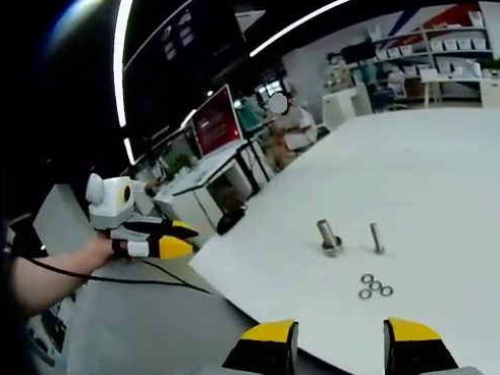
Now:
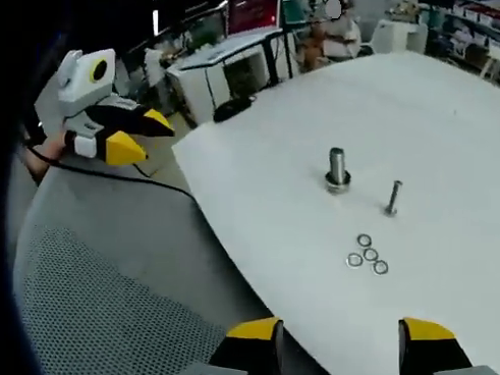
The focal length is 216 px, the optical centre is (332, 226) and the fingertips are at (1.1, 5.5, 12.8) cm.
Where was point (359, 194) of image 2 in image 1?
[351, 247]
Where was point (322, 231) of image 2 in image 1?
[333, 284]
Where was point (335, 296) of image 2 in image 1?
[359, 324]
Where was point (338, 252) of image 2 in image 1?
[349, 293]
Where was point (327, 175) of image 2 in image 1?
[323, 244]
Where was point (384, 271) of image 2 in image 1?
[390, 292]
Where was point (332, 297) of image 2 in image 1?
[357, 325]
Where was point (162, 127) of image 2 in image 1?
[191, 232]
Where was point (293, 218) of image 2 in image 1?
[307, 282]
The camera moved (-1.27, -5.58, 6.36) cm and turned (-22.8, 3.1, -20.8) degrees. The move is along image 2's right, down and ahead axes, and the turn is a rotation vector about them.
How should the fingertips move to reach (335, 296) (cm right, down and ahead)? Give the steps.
Same point in image 1: (359, 324)
Lens distortion: too large to triangulate
Depth ≈ 22.9 cm
Right of the camera ≈ 0.3 cm
Down from the camera ≈ 7.7 cm
Offset = (right, down, depth) - fingertips = (0.3, 7.7, 22.9) - (1.1, 5.5, 12.8) = (-0.8, 2.2, 10.1) cm
Would closing now pinch that exact spot? no
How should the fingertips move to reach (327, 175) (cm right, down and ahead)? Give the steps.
Same point in image 1: (323, 244)
Lens distortion: small
Corrected for the turn = (323, 244) rotated by (22.8, -3.1, 20.8) degrees = (321, 151)
Parallax in y = 151 - 175 = -24 px
Pixels from centre = 151 - 226 = -75 px
Depth = (focal length * move down - pixels from centre * move ahead) / parallax = (216 * (-5.58) - (-75) * 6.36) / (-24) = (-1205.28 - (-477)) / (-24) = -728.28 / (-24) = 30.3 cm
Right of the camera = (x - centre x) * depth / focal length = (327 - 332) * 30.3 / 216 = -0.7 cm
Down from the camera = (y - centre y) * depth / focal length = (175 - 226) * 30.3 / 216 = -7.2 cm
Offset = (right, down, depth) - fingertips = (-0.7, -7.2, 30.3) - (1.1, 5.5, 12.8) = (-1.8, -12.7, 17.5) cm
Would closing now pinch that exact spot? no
